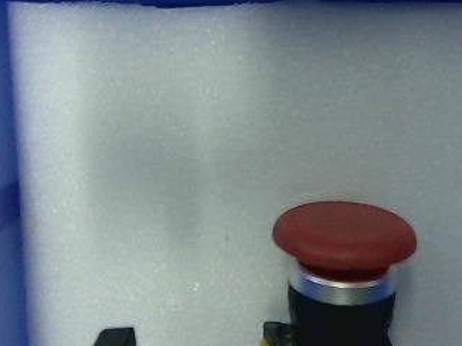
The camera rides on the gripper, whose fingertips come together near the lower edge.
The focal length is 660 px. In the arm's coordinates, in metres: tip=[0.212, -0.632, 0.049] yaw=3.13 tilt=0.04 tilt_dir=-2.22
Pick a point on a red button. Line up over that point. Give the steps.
Red button: at (340, 240)
Going straight down, the gripper lands at: (339, 320)
Gap right in the image ≈ 0.001 m
Gap up in the image ≈ 0.021 m
Image right, in the arm's axes = (cos(yaw), sin(yaw)) = (cos(3.13), sin(3.13)) = (-1.000, 0.012)
Image up, in the arm's axes = (-sin(yaw), cos(yaw)) = (-0.012, -1.000)
Move = gap right × image right + gap up × image up = 0.001 × (-1.000, 0.012) + 0.021 × (-0.012, -1.000) = (-0.001, -0.021) m
Target = tip + move = (0.212, -0.632) + (-0.001, -0.021) = (0.211, -0.653) m
Length of the move = √((-0.001)² + (-0.021)²) = 0.021 m
Already lined up (within 0.02 m)? 0.021 ≥ 0.02, so no
